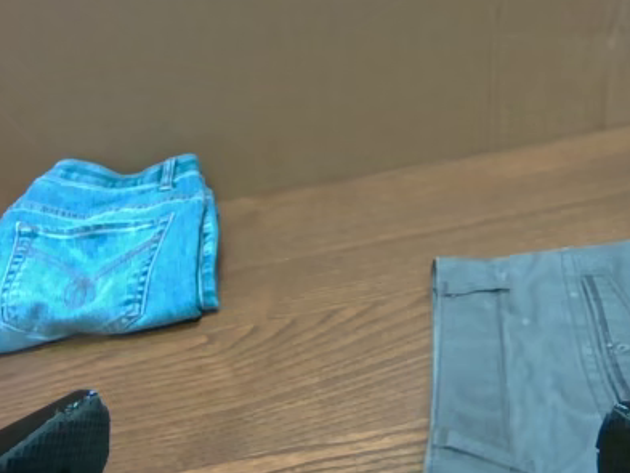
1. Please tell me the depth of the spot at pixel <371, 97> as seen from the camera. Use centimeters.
The depth is 57.5 cm.
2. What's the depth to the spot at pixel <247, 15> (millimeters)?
525 mm or so.
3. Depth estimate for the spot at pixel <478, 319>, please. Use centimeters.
Depth: 36.2 cm.
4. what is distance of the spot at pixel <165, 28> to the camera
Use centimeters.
52.7 cm.
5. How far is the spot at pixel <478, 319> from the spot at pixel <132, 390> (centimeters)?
approx 24.8 cm
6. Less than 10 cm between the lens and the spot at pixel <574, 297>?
No.
